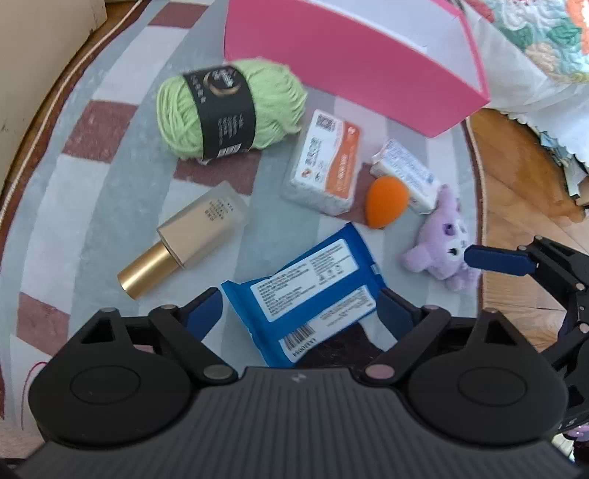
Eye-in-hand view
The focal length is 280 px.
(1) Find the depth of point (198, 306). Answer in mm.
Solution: 112
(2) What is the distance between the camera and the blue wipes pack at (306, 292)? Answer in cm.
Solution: 20.6
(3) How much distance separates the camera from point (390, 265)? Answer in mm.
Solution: 256
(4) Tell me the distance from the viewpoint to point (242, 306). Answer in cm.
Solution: 18.5
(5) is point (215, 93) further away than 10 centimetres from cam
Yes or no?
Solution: Yes.
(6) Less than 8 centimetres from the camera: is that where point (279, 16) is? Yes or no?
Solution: No.
